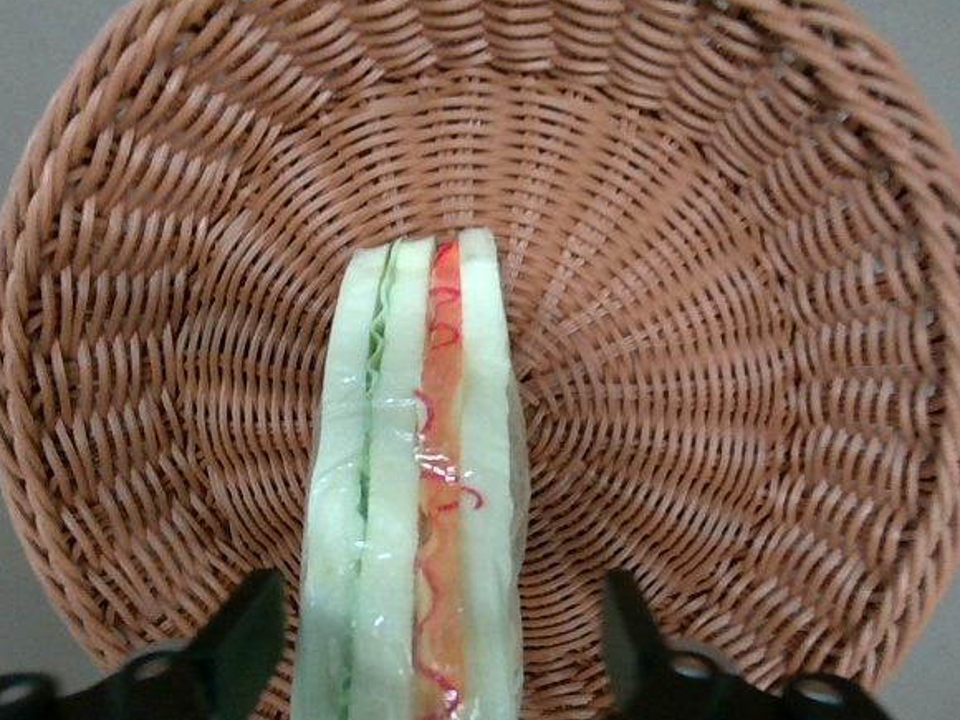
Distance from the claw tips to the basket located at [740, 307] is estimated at 133 millimeters.
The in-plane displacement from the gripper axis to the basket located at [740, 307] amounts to 95 millimeters right and 68 millimeters up.
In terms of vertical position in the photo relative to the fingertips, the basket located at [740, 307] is further up.
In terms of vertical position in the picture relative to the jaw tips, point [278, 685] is further down.
